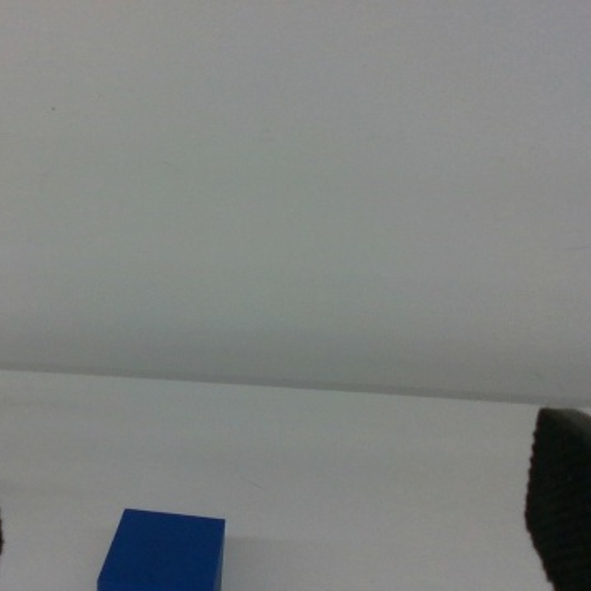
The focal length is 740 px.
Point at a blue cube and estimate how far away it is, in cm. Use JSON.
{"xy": [163, 550], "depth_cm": 36.9}
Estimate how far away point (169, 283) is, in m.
0.630
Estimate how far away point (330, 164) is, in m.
0.591
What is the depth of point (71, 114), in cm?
57.8
